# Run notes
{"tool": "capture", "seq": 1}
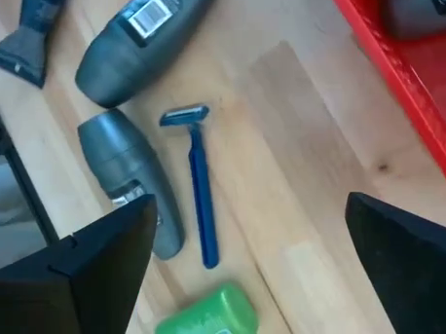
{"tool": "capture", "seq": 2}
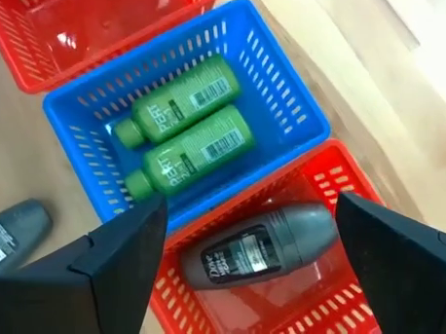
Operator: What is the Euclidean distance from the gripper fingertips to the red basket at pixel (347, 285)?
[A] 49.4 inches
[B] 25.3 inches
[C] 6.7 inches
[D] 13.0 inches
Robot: C
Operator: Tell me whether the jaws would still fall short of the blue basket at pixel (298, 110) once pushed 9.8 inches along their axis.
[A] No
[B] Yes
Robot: A
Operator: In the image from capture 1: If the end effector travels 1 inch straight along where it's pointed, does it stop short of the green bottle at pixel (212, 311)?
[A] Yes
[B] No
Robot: A
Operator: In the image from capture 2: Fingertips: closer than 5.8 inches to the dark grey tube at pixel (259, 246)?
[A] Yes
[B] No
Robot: A
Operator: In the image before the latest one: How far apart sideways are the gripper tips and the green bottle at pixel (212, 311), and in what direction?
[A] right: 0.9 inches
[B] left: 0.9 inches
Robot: B
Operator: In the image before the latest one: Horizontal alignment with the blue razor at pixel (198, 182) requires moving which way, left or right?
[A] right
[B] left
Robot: B
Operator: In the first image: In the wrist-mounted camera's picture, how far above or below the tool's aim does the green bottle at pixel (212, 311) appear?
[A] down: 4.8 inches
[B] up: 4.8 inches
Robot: A
